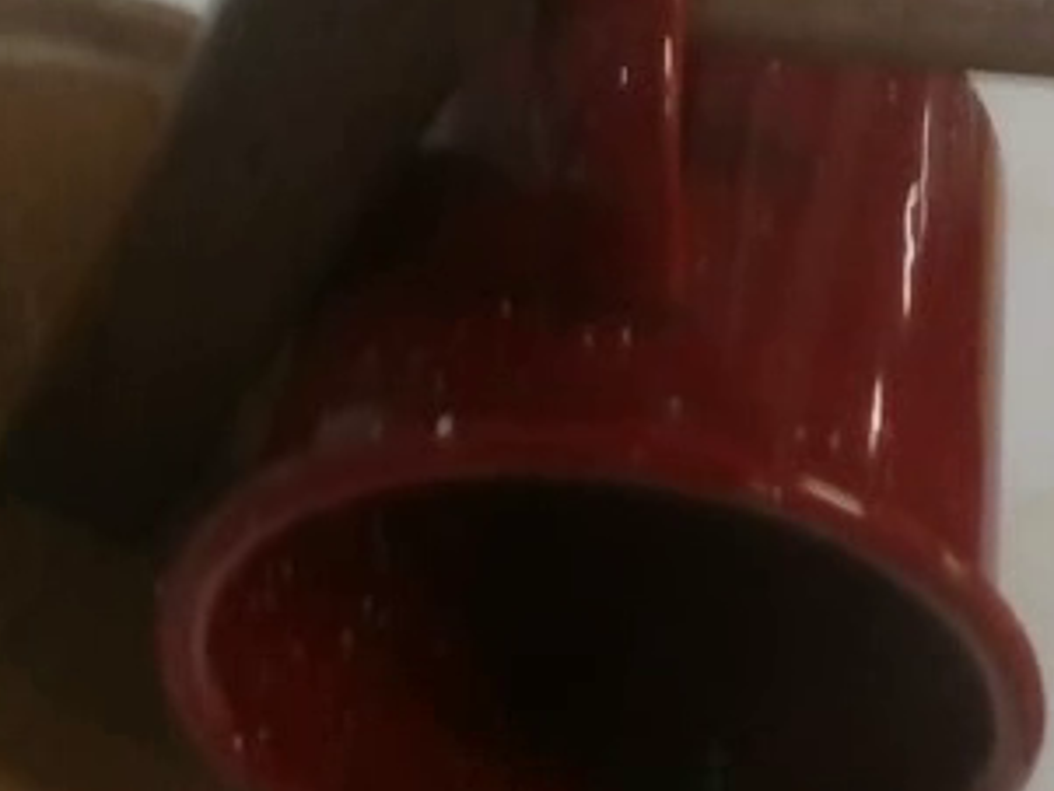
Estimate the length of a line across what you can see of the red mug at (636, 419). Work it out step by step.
Real span ≈ 8.3 cm
Edges: (392, 263), (1037, 677)
Apparent span = √((1037 - 392)² + (677 - 263)²) = 766 px
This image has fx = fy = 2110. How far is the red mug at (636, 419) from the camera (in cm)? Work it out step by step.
Distance = focal length · real span / apparent span = 2110 · 8.3 / 766 = 22.9 cm
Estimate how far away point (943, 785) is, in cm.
24.8
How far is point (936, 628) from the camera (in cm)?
23.7
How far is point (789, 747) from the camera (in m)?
0.266
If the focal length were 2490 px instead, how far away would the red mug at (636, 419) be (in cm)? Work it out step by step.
Distance = focal length · real span / apparent span = 2490 · 8.3 / 766 = 27.0 cm
